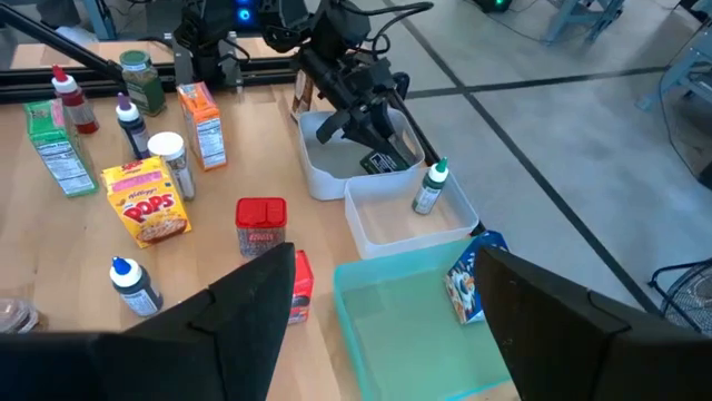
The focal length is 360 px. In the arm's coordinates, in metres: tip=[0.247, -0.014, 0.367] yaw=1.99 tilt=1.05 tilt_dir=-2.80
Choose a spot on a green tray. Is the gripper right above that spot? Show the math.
Green tray: pixel (424, 358)
Going straight down, the gripper lands: below the image
Offset right in the image: about 0.135 m
Offset up in the image: about 0.084 m
Image right, in the arm's axes = (cos(yaw), sin(yaw)) = (cos(1.99), sin(1.99)) = (-0.407, 0.913)
Image up, in the arm's axes = (-sin(yaw), cos(yaw)) = (-0.913, -0.407)
Move = offset right * image right + offset up * image up = 0.135 * (-0.407, 0.913) + 0.084 * (-0.913, -0.407) = (-0.132, 0.089) m
Goal = tip + move = (0.247, -0.014) + (-0.132, 0.089) = (0.115, 0.075) m
Distance to move = sqrt((-0.132)^2 + 0.089^2) = 0.159 m
Lined up (within 0.02 m)? 0.159 >= 0.02, so no
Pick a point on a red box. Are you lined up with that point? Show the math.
Red box: pixel (305, 279)
Going straight down, the gripper lands: below the image
Offset right in the image: about -0.028 m
Offset up in the image: about 0.124 m
Image right, in the arm's axes = (cos(yaw), sin(yaw)) = (cos(1.99), sin(1.99)) = (-0.407, 0.913)
Image up, in the arm's axes = (-sin(yaw), cos(yaw)) = (-0.913, -0.407)
Move = offset right * image right + offset up * image up = -0.028 * (-0.407, 0.913) + 0.124 * (-0.913, -0.407) = (-0.102, -0.076) m
Goal = tip + move = (0.247, -0.014) + (-0.102, -0.076) = (0.145, -0.090) m
Distance to move = sqrt((-0.102)^2 + (-0.076)^2) = 0.127 m
Lined up (within 0.02 m)? 0.127 >= 0.02, so no
